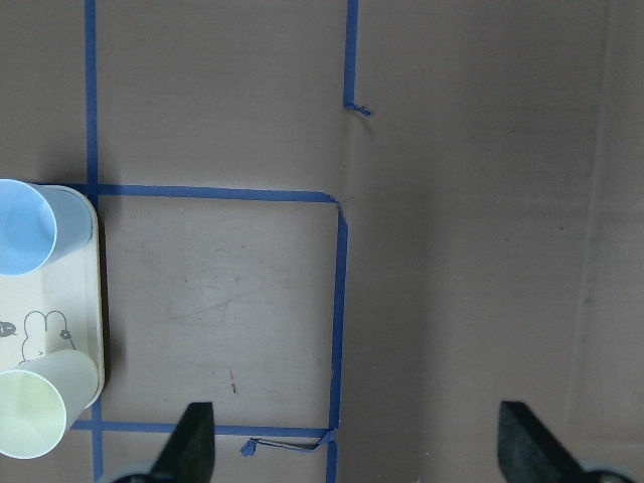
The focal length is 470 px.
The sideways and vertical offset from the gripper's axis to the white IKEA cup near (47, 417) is 27.6 cm to the left and 13.7 cm down.
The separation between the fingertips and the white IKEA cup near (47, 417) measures 40.9 cm.
